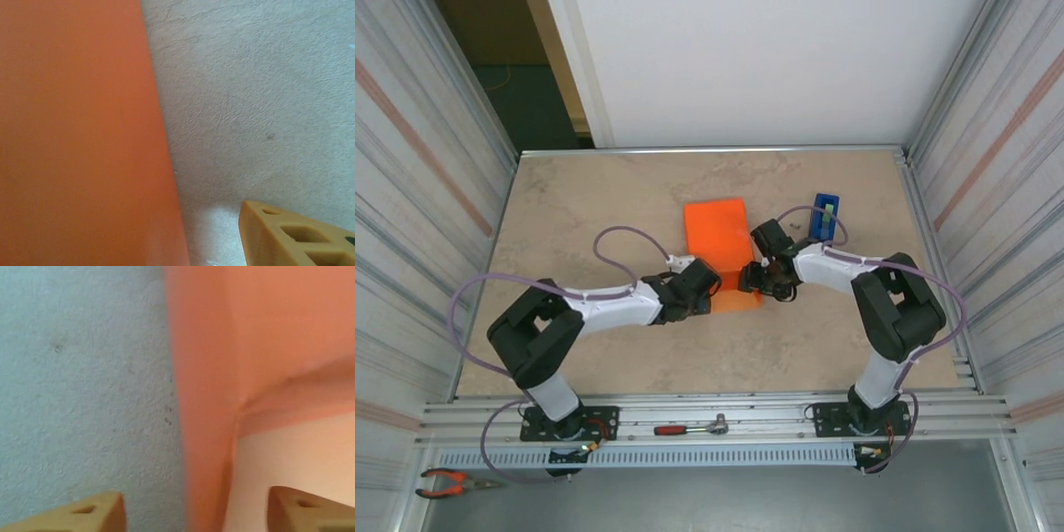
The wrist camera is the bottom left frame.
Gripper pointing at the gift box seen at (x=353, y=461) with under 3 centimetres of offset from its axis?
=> no
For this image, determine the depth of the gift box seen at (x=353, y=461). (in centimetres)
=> 12 centimetres
